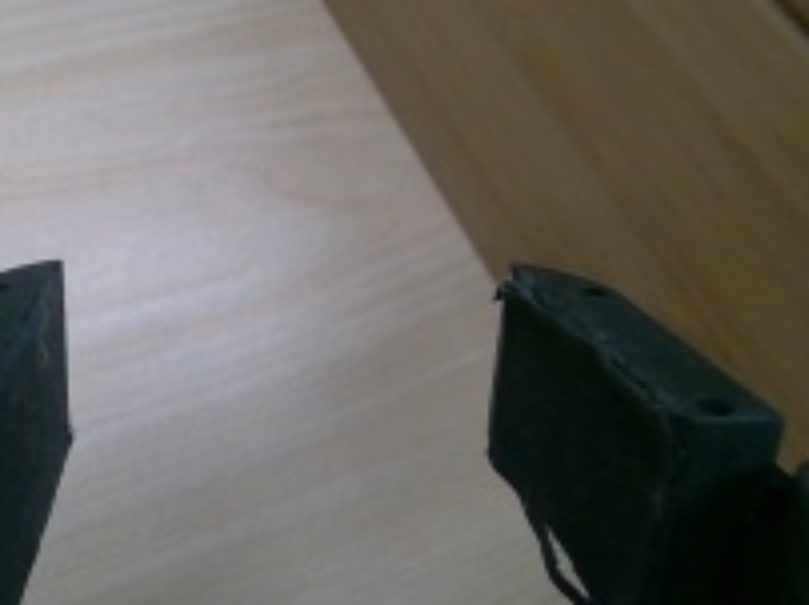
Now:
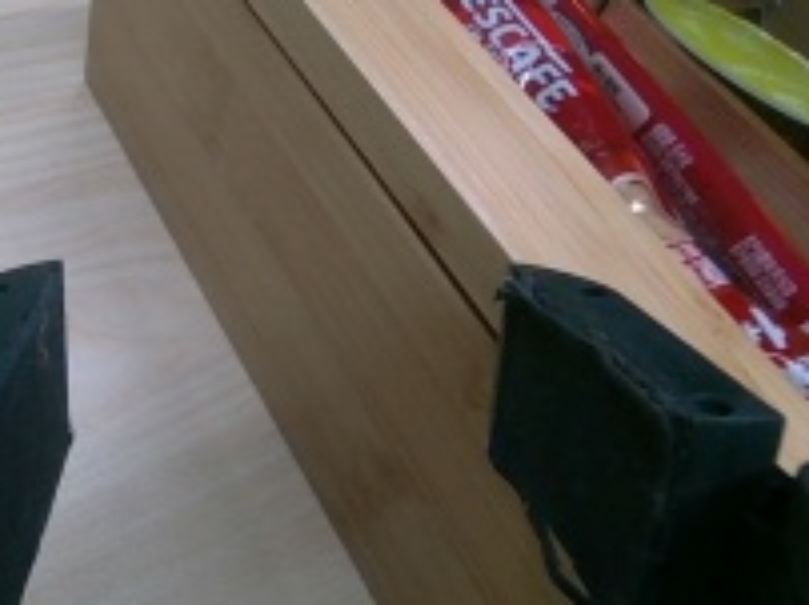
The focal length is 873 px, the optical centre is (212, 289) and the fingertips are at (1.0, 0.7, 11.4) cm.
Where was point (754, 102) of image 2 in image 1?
out of view
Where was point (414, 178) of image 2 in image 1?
out of view
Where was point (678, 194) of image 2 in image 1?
out of view
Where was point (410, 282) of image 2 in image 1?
[784, 98]
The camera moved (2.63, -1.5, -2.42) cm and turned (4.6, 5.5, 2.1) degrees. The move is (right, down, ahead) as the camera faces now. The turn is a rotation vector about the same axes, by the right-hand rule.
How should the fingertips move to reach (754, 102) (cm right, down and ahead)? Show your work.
Match in image 1: out of view, so can't triangulate
Depth by eye ≈ 16.3 cm
Right of the camera = (x - centre x) · depth / focal length = (754 - 212) · 16.3 / 873 = 10.1 cm
Down from the camera = (y - centre y) · depth / focal length = (102 - 289) · 16.3 / 873 = -3.5 cm
From the fingertips = (right, down, depth) - fingertips = (10.1, -3.5, 16.3) - (1.0, 0.7, 11.4) = (9.1, -4.2, 4.9) cm
If I closed now, would that point be between the fingertips? no
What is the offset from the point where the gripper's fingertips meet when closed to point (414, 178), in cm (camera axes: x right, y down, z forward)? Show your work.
Match in image 1: out of view, so can't triangulate
Depth by eye ≈ 12.6 cm
Right of the camera = (x - centre x) · depth / focal length = (414 - 212) · 12.6 / 873 = 2.9 cm
Down from the camera = (y - centre y) · depth / focal length = (178 - 289) · 12.6 / 873 = -1.6 cm
From the fingertips = (right, down, depth) - fingertips = (2.9, -1.6, 12.6) - (1.0, 0.7, 11.4) = (1.9, -2.3, 1.2) cm
If I closed now, would that point be between the fingertips? no
